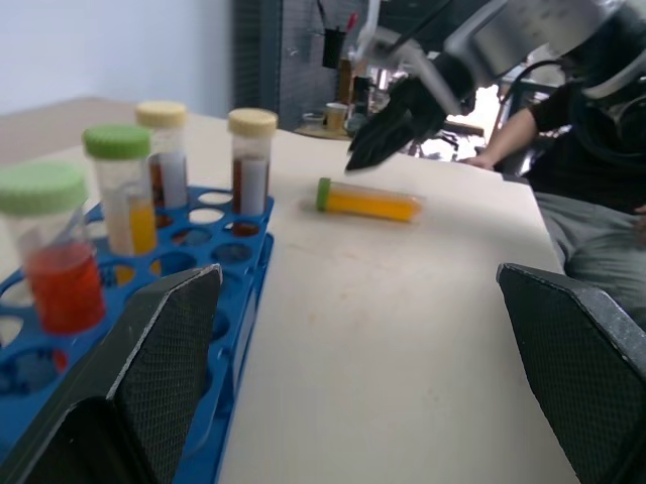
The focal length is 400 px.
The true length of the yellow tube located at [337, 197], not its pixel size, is 0.11 m.
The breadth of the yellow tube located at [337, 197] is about 0.03 m.
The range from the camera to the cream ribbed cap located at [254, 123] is 0.27 m.
